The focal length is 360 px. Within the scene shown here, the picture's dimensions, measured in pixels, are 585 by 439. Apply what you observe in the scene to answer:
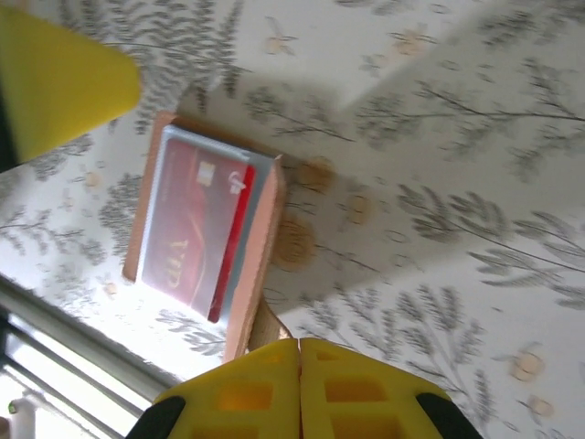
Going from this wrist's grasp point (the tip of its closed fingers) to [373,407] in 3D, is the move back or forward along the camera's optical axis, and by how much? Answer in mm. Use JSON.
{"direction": "back", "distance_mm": 34}

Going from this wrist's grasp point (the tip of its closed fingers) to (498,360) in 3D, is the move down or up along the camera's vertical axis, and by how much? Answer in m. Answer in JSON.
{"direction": "down", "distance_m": 0.027}

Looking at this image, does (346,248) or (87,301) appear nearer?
(346,248)

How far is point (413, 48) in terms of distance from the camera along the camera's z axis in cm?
15.2

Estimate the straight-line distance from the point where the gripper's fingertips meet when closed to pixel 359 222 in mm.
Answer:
89

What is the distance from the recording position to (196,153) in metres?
0.179

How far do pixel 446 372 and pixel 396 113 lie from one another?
12.2 cm

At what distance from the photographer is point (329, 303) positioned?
0.181m

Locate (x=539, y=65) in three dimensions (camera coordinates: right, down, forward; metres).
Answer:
(0.095, -0.060, 0.137)

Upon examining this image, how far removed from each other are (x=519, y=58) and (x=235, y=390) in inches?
6.13

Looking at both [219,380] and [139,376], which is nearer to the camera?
[219,380]

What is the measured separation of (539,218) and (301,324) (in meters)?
0.120

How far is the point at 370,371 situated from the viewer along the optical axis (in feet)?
0.233

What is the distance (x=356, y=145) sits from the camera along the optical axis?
16.6 cm

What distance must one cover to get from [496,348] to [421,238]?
2.31 inches

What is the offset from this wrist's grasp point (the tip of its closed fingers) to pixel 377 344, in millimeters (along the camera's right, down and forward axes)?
(40, 26, 82)

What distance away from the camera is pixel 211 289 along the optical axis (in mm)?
188

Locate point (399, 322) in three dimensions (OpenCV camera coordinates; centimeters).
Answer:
(5.0, 4.9, 17.0)

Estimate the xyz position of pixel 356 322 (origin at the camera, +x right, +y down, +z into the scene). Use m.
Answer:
(0.030, 0.051, 0.178)

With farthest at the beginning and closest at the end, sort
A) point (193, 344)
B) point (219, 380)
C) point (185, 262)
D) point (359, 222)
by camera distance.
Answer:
point (193, 344)
point (185, 262)
point (359, 222)
point (219, 380)

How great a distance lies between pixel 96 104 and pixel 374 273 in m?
0.132

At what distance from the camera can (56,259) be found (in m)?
0.250

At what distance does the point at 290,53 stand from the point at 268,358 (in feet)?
0.472

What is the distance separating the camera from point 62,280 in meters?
0.251

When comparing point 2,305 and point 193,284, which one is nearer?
point 193,284

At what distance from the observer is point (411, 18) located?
0.150m

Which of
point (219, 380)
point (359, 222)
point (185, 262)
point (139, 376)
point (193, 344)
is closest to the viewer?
point (219, 380)
